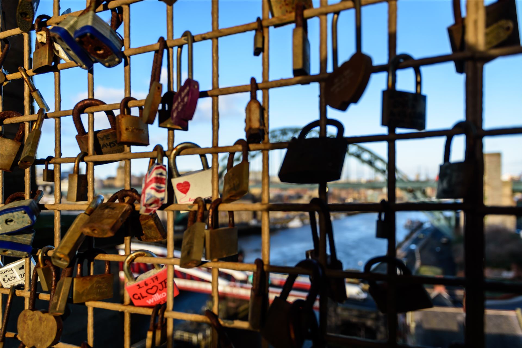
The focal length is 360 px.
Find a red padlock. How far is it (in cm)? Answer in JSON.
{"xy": [146, 283], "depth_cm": 32.4}
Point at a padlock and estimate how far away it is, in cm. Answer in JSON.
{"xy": [331, 258], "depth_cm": 27.5}
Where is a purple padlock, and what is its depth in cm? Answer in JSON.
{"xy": [185, 90], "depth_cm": 29.3}
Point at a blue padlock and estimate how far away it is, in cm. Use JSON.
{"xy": [70, 42], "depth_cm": 30.2}
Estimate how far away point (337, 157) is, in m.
0.247
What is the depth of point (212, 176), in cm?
30.6
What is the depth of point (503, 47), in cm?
23.9
